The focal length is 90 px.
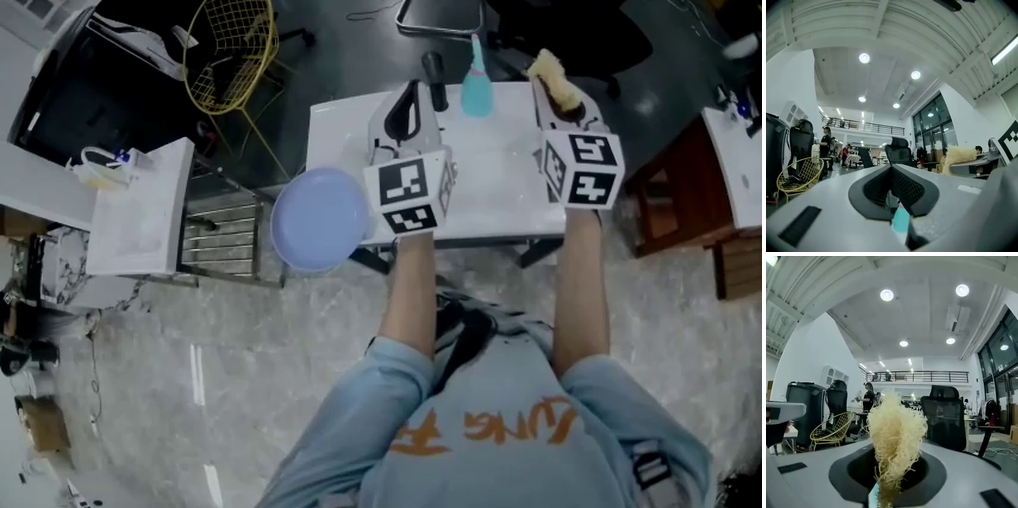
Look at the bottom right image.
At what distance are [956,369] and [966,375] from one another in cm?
79.2

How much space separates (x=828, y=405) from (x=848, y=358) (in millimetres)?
2809

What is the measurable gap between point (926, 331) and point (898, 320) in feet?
6.218

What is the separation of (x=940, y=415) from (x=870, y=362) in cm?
726.3

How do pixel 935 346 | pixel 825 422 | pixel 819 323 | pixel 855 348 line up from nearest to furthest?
pixel 825 422 → pixel 819 323 → pixel 935 346 → pixel 855 348

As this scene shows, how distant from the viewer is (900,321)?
16.393ft

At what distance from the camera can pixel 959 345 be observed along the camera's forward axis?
5.264 m

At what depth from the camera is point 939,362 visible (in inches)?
236.19

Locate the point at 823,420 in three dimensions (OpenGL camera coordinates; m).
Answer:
(-1.164, -0.618, -1.267)

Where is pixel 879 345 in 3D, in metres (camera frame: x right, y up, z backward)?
(-0.957, 2.862, -7.111)

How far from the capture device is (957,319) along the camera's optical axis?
11.301 feet

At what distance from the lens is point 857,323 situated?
5.296 metres

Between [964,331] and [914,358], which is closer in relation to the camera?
[964,331]

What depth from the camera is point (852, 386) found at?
3.868 metres

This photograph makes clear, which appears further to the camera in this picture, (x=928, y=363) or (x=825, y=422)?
(x=928, y=363)

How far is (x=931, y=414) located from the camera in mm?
817

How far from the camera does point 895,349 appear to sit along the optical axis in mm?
6776

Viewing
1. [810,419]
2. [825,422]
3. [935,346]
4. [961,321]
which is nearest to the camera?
[810,419]

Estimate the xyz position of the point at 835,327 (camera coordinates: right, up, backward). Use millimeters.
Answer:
(-2079, 2083, -2885)

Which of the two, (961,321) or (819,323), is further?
(961,321)

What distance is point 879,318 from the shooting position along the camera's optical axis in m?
4.894

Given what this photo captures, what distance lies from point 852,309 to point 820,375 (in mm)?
4337

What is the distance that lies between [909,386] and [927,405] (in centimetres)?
533.1
